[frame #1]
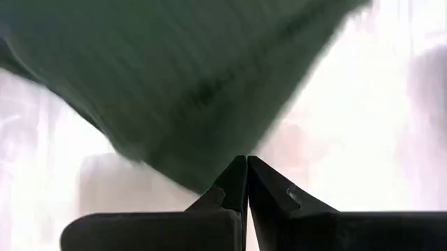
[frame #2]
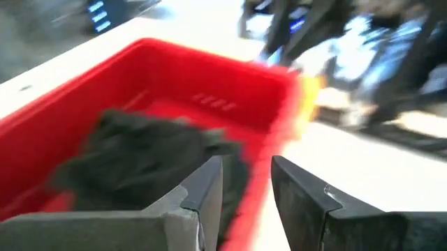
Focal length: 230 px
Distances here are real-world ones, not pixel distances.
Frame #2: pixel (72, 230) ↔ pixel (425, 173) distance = 75 centimeters
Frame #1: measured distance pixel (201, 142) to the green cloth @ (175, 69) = 5 centimeters
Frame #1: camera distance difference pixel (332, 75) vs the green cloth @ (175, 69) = 4 centimeters
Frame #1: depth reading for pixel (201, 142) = 14 centimeters
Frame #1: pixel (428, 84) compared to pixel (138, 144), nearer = Pixel (138, 144)
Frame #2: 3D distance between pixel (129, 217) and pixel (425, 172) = 75 centimeters
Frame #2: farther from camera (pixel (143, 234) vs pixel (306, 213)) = Pixel (306, 213)
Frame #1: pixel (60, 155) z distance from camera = 13 centimeters
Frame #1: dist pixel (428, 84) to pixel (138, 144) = 26 centimeters
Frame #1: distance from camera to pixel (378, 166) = 19 centimeters
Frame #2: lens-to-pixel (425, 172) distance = 56 centimeters
